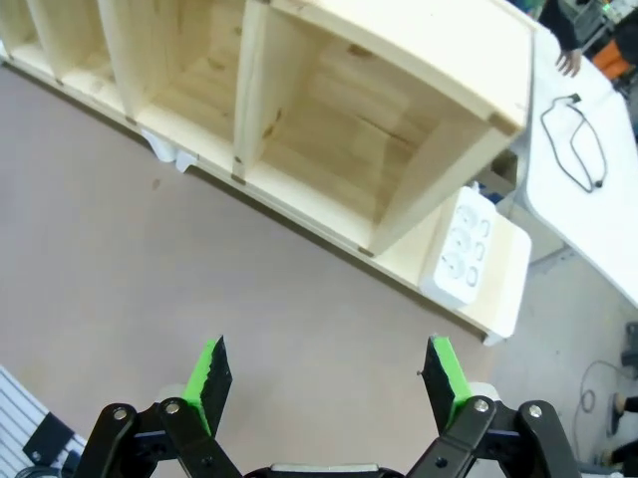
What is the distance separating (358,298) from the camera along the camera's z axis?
0.506 m

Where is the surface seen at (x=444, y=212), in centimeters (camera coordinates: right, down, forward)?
(18.7, -5.2, 52.0)

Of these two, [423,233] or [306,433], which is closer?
[306,433]

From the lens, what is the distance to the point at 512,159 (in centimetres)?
161.1

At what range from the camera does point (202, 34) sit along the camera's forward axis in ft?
1.516

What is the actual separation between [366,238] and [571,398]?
193.5 centimetres

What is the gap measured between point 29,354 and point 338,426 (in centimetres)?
43.6

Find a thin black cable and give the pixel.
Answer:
(581, 149)

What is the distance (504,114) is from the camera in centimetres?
20.8

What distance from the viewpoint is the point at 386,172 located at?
1.648 feet

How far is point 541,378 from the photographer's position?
154.1cm

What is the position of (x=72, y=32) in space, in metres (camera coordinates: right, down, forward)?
(-0.380, -0.331, 0.388)

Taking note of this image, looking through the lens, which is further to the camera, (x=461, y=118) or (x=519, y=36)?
(x=461, y=118)

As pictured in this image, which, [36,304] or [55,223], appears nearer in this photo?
[36,304]

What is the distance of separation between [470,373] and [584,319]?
1887 millimetres

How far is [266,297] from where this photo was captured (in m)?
0.476

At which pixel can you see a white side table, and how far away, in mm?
[597, 219], 748 mm

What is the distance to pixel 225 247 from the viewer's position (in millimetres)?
485

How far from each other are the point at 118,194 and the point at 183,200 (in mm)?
104
